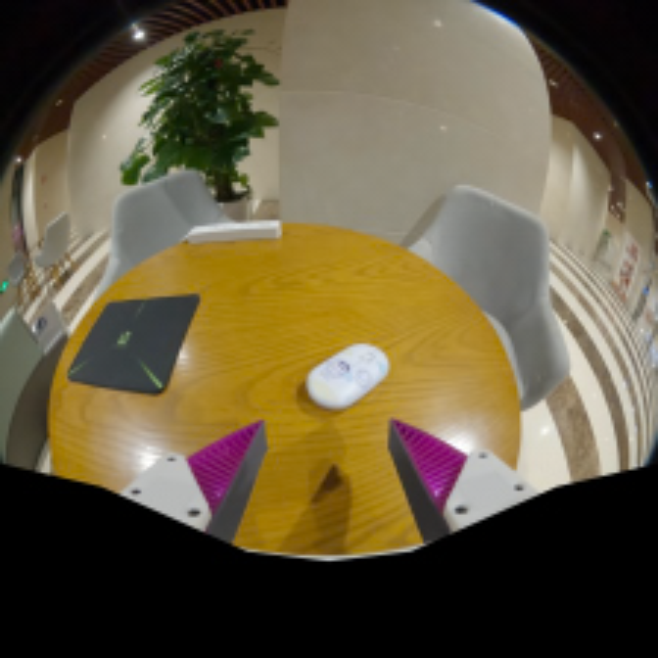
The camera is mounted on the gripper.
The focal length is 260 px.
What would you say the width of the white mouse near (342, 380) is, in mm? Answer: Approximately 50 mm.
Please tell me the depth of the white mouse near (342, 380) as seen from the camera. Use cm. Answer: Approximately 27.1 cm.
